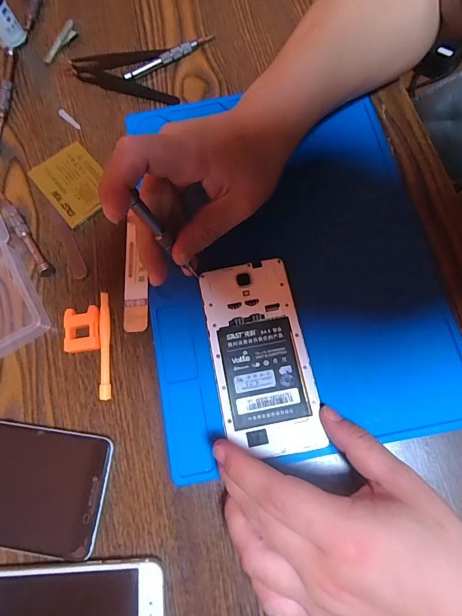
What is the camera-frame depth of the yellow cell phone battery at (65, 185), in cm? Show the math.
Edges: (50, 157), (96, 212)
True size across the view ≈ 6.6 cm
Apparent size = sqrt((96 - 50)^2 + (212 - 157)^2) = 72 px
Focal length ≈ 350 px
Distance from the camera = focal length * true size / apparent size = 350 * 6.6 / 72 = 32.1 cm
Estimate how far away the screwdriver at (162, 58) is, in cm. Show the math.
Edges: (124, 79), (213, 35)
True size across the view ≈ 9.9 cm
Apparent size = sqrt((213 - 124)^2 + (79 - 35)^2) = 99 px
Distance from the camera = focal length * true size / apparent size = 350 * 9.9 / 99 = 35.0 cm
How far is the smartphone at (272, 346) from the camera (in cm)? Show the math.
Edges: (241, 264), (281, 456)
True size across the view ≈ 14.6 cm
Apparent size = sqrt((281 - 241)^2 + (456 - 264)^2) = 196 px
Distance from the camera = focal length * true size / apparent size = 350 * 14.6 / 196 = 26.1 cm
